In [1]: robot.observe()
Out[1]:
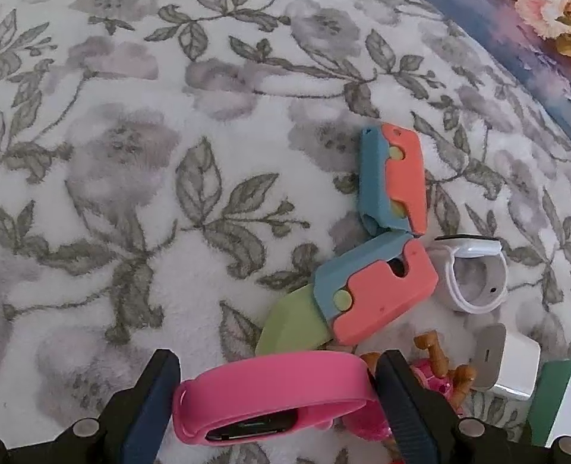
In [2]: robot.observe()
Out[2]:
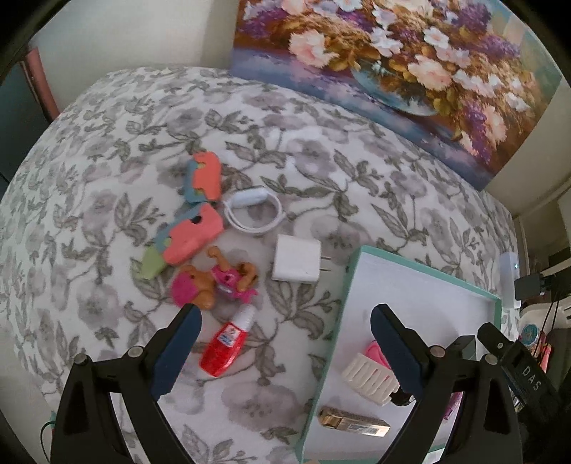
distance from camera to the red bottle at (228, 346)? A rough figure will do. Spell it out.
seventeen centimetres
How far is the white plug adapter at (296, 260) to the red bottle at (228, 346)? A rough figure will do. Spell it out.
ten centimetres
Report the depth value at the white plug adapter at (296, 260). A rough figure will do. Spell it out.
twenty centimetres
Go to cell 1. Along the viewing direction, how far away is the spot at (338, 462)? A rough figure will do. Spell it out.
sixteen centimetres
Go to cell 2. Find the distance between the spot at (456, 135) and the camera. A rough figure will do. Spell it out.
twenty-seven centimetres
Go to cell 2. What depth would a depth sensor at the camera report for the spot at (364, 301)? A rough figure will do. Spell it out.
twenty-two centimetres
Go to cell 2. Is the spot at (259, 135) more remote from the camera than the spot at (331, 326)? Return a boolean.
true
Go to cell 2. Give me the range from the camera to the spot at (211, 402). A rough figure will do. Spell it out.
sixteen centimetres
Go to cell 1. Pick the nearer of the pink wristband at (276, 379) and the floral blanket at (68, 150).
the pink wristband
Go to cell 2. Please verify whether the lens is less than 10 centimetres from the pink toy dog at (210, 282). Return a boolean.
false
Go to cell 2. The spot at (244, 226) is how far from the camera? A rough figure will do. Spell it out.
twenty-one centimetres
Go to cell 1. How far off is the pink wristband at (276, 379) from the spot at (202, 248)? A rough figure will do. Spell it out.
ten centimetres
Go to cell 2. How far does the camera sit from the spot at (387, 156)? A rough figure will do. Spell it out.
thirty centimetres
